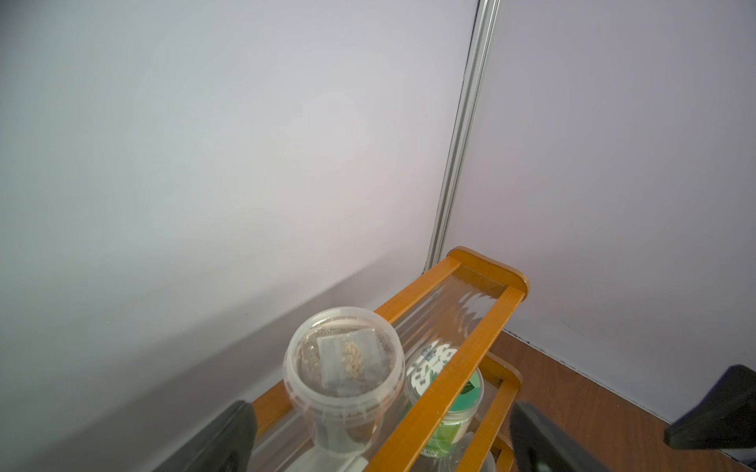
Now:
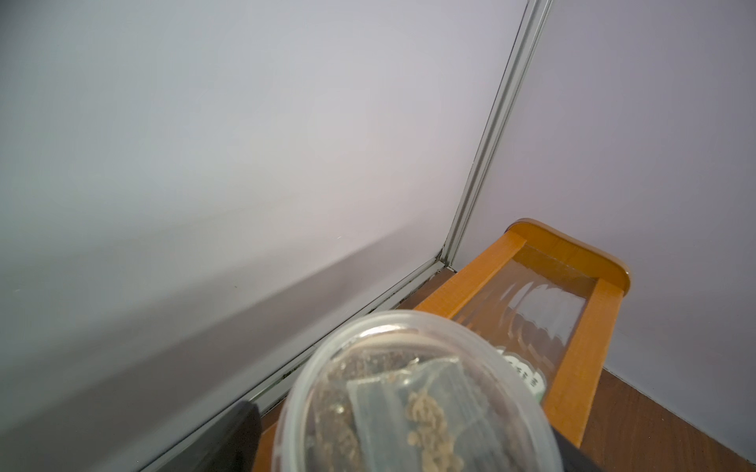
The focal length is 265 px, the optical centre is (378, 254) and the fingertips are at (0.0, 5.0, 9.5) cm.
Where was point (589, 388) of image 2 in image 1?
[479, 354]
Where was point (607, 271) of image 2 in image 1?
[512, 280]
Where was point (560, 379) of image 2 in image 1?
[461, 350]
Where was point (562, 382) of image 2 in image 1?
[462, 352]
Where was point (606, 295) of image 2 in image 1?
[510, 297]
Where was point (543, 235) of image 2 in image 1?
[471, 257]
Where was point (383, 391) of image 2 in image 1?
[333, 341]
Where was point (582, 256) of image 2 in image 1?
[496, 271]
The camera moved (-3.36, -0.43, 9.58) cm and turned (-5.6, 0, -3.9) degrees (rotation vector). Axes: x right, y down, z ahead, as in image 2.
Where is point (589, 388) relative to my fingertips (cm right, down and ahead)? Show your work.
Match in image 1: (479, 354)
Lens distortion: small
Without the rotation = (479, 354) rotated by (5.6, 0, 3.9) degrees = (470, 332)
Disparity in x = 470 − 589 = -119 px
Pixels from centre = 470 − 378 = 92 px
Depth = (focal length × move right − pixels from centre × move ahead) ÷ disparity = (265 × (-3.36) − 92 × 9.58) ÷ (-119) = (-890.4 − 881.36) ÷ (-119) = -1771.76 ÷ (-119) = 14.9 cm
Right of the camera ≈ 11.9 cm
Down from the camera ≈ 7.0 cm
From the fingertips = (right, down, depth) − fingertips = (11.9, 7.0, 14.9) − (0.0, 5.0, 9.5) = (11.9, 2.0, 5.4) cm
Is that point where the fingertips would close? no
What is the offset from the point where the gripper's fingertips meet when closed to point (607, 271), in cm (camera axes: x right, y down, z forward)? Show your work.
Match in image 1: (512, 280)
Lens distortion: small
Without the rotation = (512, 280) rotated by (5.6, 0, 3.9) degrees = (510, 263)
Disparity in x = 510 − 607 = -97 px
Pixels from centre = 510 − 378 = 132 px
Depth = (focal length × move right − pixels from centre × move ahead) ÷ disparity = (265 × (-3.36) − 132 × 9.58) ÷ (-97) = (-890.4 − 1264.56) ÷ (-97) = -2154.96 ÷ (-97) = 22.2 cm
Right of the camera ≈ 19.2 cm
Down from the camera ≈ 1.2 cm
From the fingertips = (right, down, depth) − fingertips = (19.2, 1.2, 22.2) − (0.0, 5.0, 9.5) = (19.2, -3.8, 12.7) cm
Is that point where the fingertips would close? no
